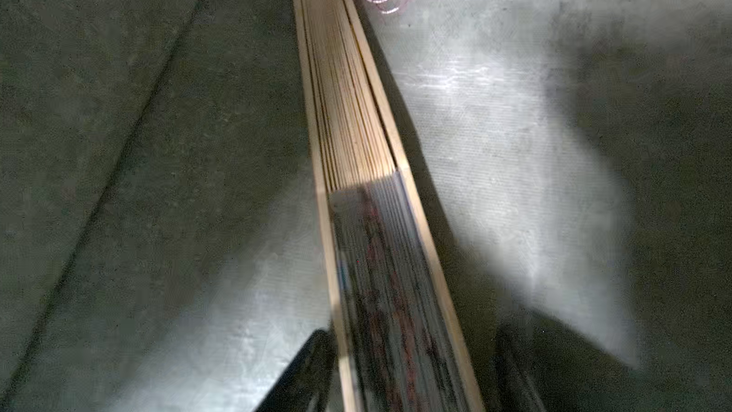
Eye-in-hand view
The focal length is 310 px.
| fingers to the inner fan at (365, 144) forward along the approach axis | 3.2 centimeters |
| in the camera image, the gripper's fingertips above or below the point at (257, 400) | above |
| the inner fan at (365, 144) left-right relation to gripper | left |
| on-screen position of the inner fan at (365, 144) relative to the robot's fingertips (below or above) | above |
